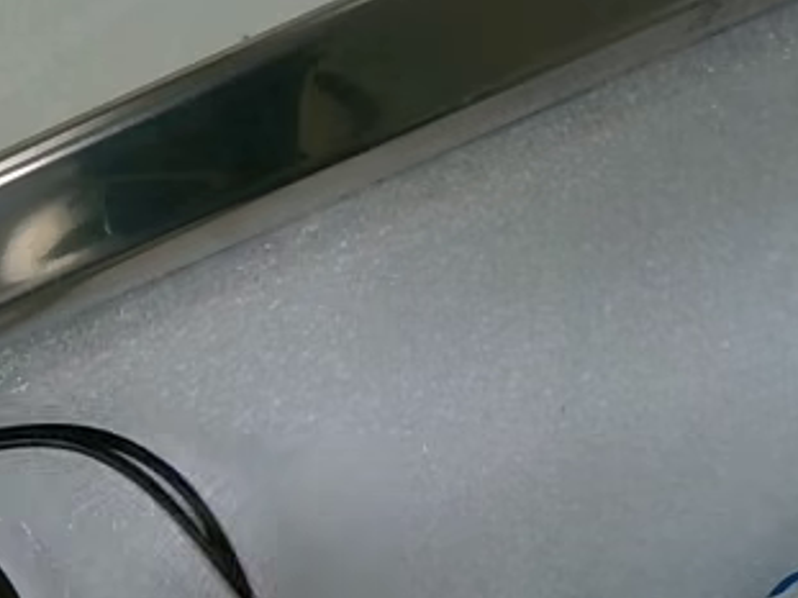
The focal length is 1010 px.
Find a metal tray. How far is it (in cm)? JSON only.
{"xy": [383, 93], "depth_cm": 8.4}
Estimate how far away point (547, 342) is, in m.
0.121
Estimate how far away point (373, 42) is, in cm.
8.2
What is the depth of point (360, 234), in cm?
11.5
